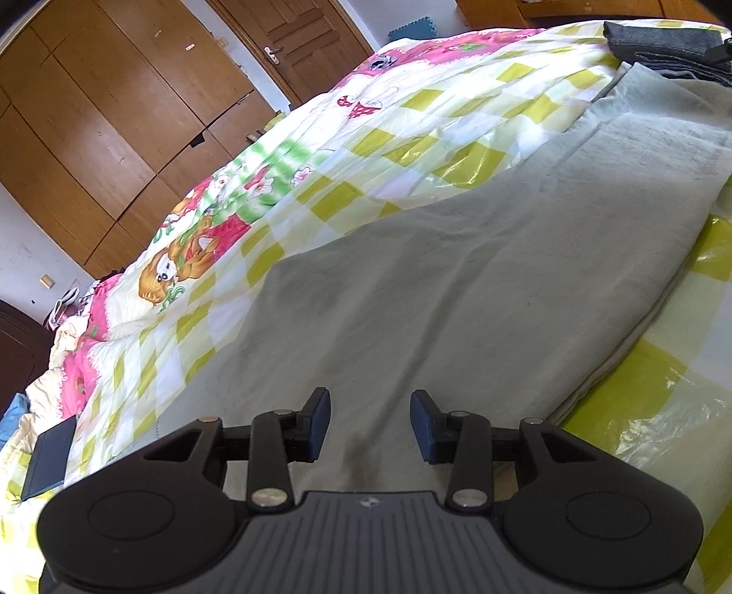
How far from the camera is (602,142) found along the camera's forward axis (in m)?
0.20

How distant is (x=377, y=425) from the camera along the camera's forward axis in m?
0.17

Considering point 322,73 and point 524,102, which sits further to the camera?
point 322,73

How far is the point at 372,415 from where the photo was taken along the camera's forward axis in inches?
6.87

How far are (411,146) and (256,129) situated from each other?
1985 millimetres

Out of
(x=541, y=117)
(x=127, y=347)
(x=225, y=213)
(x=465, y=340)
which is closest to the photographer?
(x=465, y=340)

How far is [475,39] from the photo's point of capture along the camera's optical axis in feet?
2.23

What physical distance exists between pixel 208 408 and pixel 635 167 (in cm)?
38.5

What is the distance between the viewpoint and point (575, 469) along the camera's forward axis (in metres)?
0.06

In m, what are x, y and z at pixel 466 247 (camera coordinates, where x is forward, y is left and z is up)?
(0.213, -0.063, 0.046)

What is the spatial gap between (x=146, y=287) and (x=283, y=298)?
59.4 centimetres

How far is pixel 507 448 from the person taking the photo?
0.09 meters

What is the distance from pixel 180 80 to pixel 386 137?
198.1 cm

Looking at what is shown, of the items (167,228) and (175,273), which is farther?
(167,228)

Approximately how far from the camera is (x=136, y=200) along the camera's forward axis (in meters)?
1.71

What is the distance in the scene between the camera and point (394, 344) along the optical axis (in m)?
0.20

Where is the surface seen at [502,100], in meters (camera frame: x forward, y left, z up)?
(0.322, -0.158, 0.259)

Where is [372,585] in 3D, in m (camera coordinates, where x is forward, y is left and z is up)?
(0.040, -0.001, -0.040)

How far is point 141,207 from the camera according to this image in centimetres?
174.7

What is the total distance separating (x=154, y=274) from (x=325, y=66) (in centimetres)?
258.3

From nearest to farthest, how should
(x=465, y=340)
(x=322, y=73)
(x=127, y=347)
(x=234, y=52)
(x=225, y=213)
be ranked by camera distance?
(x=465, y=340) < (x=127, y=347) < (x=225, y=213) < (x=234, y=52) < (x=322, y=73)

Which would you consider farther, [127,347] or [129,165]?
[129,165]

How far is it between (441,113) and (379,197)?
0.19 m
